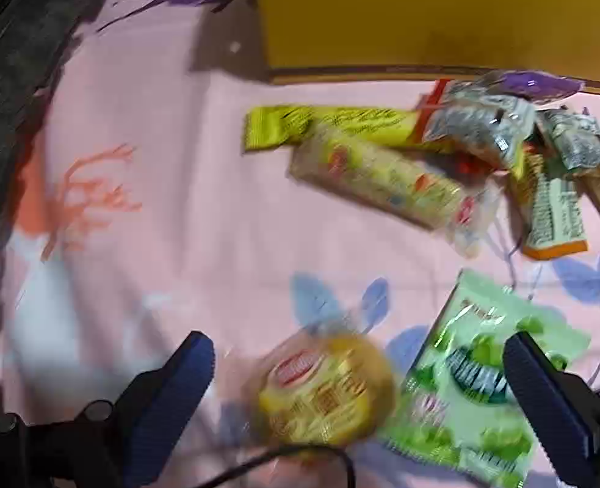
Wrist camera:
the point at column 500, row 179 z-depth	23.0 centimeters
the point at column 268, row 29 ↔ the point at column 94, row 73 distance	19.4 centimeters
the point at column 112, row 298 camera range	20.6 centimeters
